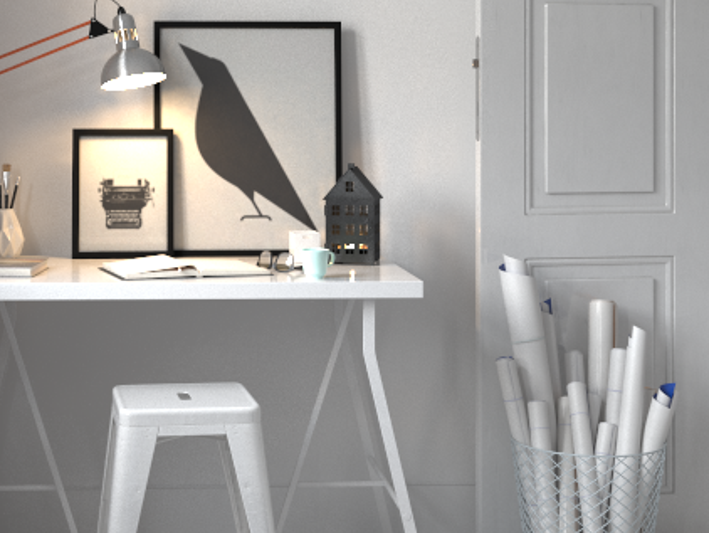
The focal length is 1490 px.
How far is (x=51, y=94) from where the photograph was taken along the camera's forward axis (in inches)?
152

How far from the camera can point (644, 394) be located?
3.83 m

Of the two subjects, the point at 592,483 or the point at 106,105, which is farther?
the point at 106,105

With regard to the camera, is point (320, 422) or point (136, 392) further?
point (320, 422)

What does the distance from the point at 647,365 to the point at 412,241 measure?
694 mm

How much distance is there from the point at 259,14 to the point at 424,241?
2.45ft

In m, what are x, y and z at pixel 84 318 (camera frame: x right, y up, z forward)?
(-0.71, -0.14, 3.93)

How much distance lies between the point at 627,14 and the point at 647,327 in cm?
82

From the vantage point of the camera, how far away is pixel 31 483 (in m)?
3.95

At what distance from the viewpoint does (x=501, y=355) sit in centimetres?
393

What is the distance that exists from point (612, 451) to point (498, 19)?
1.11m

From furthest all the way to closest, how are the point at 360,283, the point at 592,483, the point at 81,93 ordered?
the point at 81,93
the point at 592,483
the point at 360,283

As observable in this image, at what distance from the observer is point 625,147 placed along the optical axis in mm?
3976

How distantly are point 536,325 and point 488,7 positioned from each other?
815 mm

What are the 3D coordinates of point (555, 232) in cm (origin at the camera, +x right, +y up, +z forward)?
(52, 9, 394)

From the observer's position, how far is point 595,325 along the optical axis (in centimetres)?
391

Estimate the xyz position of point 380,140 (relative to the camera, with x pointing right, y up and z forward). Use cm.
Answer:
(7, 34, 399)

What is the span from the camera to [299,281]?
3.32 meters

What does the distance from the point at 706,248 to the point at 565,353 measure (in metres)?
0.50

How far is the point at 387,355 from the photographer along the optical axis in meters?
4.05

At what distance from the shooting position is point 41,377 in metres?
3.93

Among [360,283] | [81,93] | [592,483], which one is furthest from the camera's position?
[81,93]

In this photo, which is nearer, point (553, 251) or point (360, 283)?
point (360, 283)
